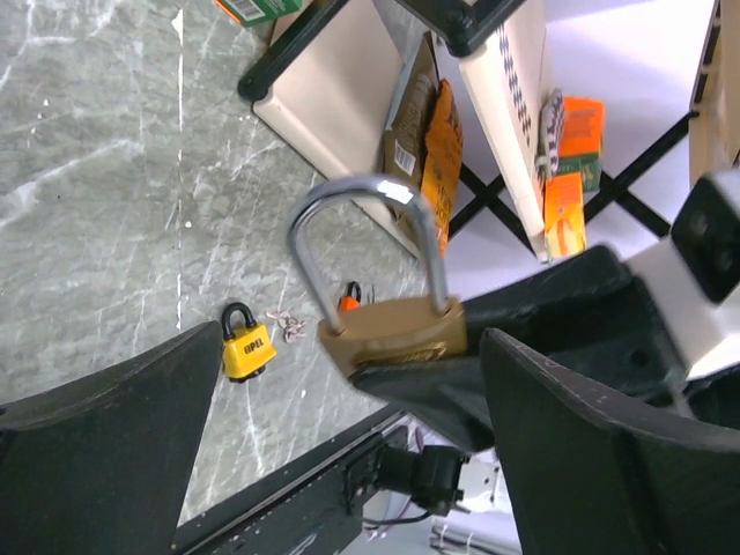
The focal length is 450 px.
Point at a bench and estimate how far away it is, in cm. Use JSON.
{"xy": [93, 174], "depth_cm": 30.7}
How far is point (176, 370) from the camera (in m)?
0.114
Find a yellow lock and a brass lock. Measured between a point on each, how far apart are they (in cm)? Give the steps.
Yellow lock: pixel (248, 350), depth ≈ 40.8 cm
Brass lock: pixel (393, 333), depth ≈ 17.7 cm
Gap in the image plane ≈ 12.6 cm
Depth gap = 40.8 - 17.7 = 23.1 cm
Distance = sqrt(gap in the image plane^2 + depth gap^2) = sqrt(12.6^2 + 23.1^2) = 26.3 cm
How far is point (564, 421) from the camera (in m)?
0.085
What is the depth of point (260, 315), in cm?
46.0
